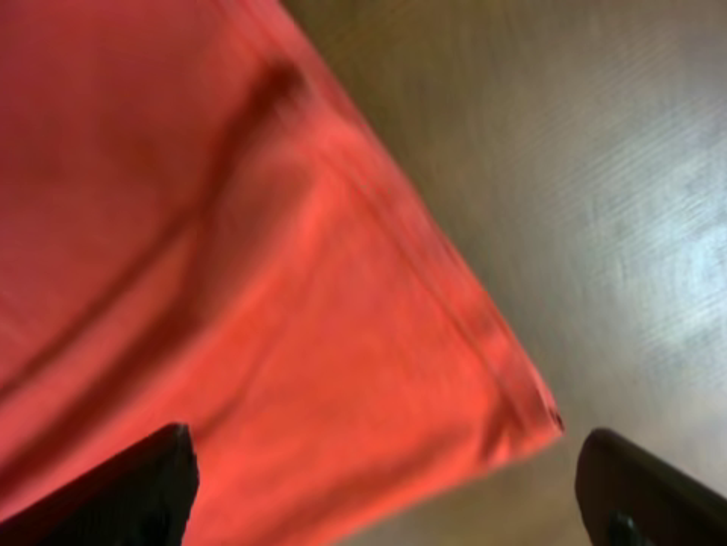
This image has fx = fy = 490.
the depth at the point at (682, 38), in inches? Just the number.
6.1

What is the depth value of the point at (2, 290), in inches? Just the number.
7.7

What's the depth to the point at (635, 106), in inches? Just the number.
6.5

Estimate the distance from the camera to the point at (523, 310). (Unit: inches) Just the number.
7.6

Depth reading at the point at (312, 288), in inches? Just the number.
7.6

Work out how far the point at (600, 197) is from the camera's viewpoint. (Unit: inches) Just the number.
6.9

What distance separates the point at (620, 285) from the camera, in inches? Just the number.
7.4

